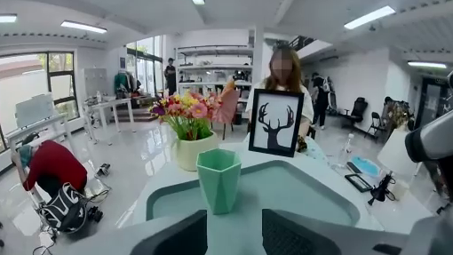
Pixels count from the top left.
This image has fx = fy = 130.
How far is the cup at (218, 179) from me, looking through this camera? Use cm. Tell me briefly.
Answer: The cup at (218, 179) has a depth from the camera of 17.2 cm.
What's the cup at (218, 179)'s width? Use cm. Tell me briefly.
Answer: The true width of the cup at (218, 179) is 5.4 cm.
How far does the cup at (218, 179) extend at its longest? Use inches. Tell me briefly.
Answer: The longest measurement of the cup at (218, 179) is around 4.2 in.
